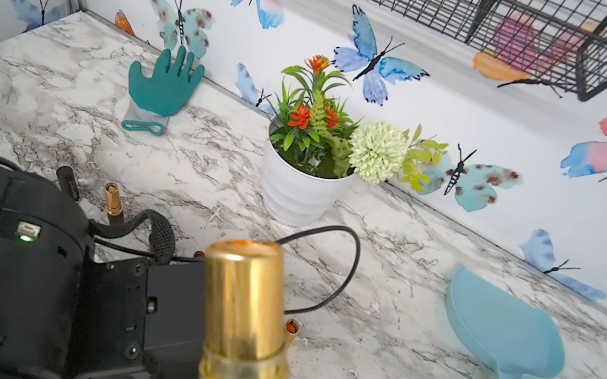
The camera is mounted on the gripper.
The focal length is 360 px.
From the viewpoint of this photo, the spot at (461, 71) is 549 mm away.
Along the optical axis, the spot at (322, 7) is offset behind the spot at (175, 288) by 421 mm.
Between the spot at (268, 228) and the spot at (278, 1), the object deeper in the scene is the spot at (278, 1).
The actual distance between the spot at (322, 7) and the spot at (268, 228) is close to 321 mm.
